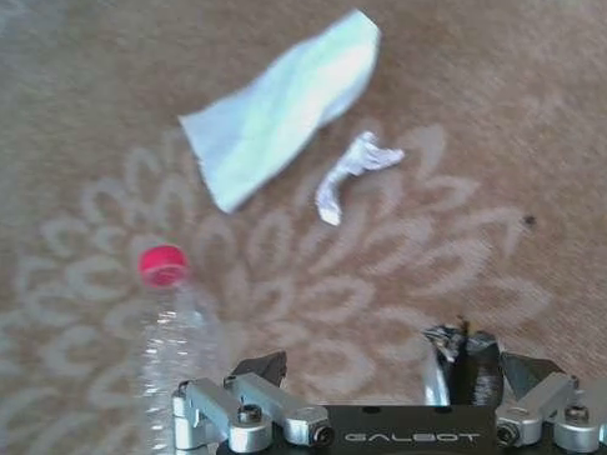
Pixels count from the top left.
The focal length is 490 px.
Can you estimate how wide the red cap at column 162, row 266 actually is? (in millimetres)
33 millimetres.
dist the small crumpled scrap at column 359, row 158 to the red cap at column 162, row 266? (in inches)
6.4 inches.
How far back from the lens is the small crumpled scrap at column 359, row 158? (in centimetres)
37.5 centimetres.
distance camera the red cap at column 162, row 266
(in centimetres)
33.8 centimetres.
